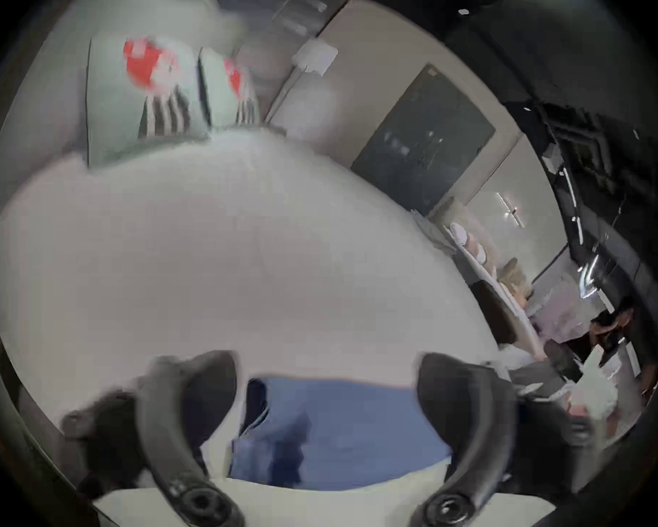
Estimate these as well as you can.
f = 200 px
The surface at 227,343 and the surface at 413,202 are 3.23 m apart.
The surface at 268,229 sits 0.37 m from the camera.
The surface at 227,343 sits 0.19 m from the camera.
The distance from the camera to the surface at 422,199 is 2.86 m.
